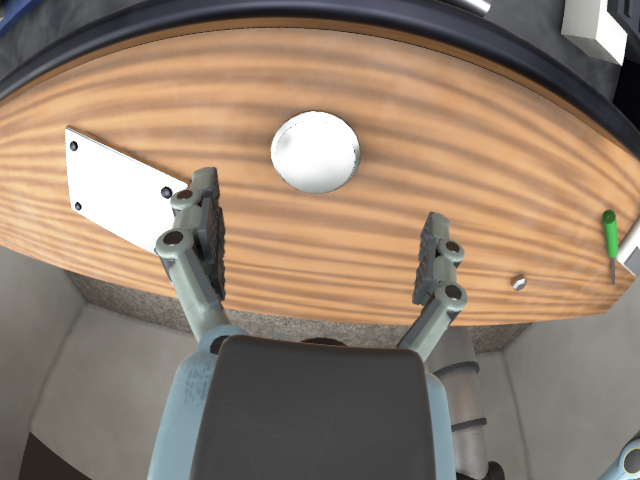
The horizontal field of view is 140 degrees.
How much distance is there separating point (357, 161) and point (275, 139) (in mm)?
63

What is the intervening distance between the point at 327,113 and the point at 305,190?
6.2 cm

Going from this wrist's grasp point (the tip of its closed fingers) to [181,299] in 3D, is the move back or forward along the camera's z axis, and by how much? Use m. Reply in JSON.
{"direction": "back", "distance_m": 0.072}

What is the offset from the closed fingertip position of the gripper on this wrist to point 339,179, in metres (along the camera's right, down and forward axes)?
(0.012, -0.029, 0.048)

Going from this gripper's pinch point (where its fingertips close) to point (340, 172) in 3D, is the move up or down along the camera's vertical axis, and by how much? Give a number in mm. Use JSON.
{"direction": "up", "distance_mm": 34}

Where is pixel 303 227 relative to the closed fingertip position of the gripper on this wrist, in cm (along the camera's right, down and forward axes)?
(-1.7, 0.5, 9.6)

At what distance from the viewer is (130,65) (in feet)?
0.457

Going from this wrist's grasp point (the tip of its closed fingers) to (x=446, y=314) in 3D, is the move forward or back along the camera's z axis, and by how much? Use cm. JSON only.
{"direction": "back", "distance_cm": 5.5}

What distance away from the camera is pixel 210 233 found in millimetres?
94

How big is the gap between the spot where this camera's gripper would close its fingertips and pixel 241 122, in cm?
10.1

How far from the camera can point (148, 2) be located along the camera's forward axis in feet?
0.232

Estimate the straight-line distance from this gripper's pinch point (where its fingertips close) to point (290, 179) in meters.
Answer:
0.063

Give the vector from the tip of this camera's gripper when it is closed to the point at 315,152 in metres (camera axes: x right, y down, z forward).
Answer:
(-0.005, -0.046, 0.034)

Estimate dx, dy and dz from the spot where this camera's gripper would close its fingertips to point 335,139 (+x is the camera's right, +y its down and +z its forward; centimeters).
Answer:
(0.9, -5.3, 2.7)

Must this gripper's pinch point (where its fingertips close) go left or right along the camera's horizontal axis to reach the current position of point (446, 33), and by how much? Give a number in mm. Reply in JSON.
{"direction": "right", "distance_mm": 54}

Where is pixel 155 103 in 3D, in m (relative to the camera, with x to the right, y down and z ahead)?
(-0.134, -0.111, 0.164)

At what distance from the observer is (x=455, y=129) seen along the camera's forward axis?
0.170 m

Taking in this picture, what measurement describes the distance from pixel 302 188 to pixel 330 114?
6.1cm

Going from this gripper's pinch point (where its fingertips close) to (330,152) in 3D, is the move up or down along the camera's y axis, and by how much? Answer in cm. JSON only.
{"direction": "up", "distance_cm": 4.6}

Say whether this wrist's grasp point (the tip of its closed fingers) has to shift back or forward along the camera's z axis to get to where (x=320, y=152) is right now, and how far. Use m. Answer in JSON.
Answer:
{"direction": "forward", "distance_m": 0.034}
